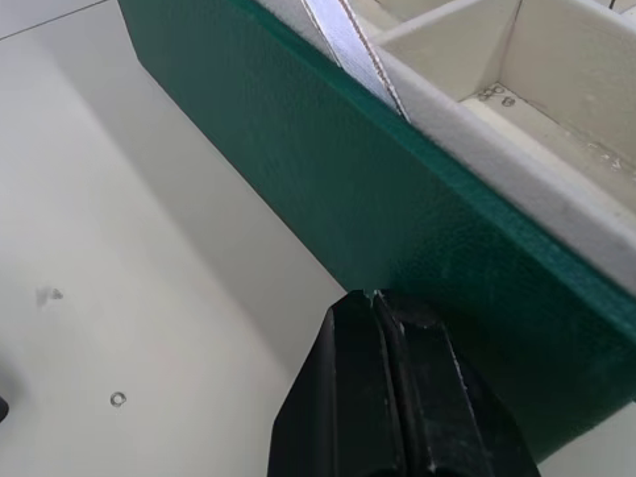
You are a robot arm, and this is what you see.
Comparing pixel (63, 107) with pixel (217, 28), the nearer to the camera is pixel (217, 28).
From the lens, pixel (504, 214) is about 6.8 cm away.
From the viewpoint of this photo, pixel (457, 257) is 7.6 cm away.
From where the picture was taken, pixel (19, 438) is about 11.0 cm away.
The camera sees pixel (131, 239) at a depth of 14.1 cm.
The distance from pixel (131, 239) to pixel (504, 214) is 10.5 cm.
